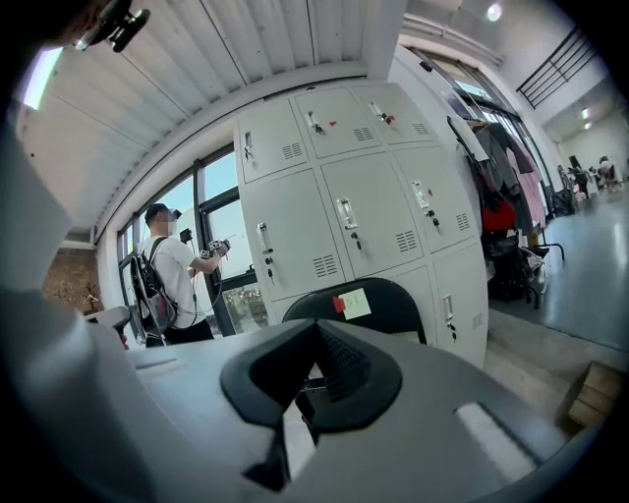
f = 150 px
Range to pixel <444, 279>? 44 centimeters
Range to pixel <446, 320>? 43 centimeters
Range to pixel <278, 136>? 51 centimeters
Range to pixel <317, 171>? 49 centimeters
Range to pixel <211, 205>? 130 centimeters
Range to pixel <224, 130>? 116 centimeters
